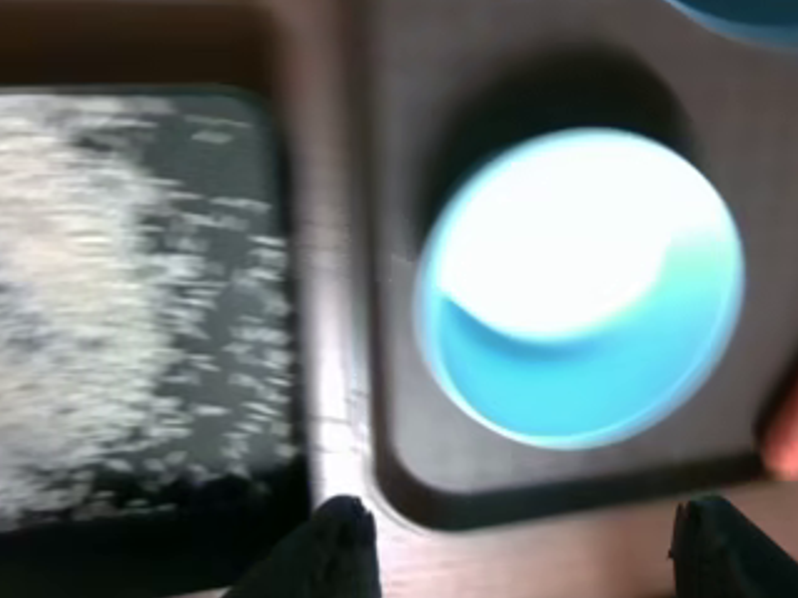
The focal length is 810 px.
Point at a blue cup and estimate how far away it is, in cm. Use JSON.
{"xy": [579, 275], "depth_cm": 33.9}
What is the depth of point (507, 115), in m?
0.310
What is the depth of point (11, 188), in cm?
27.0
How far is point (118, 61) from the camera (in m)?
0.270
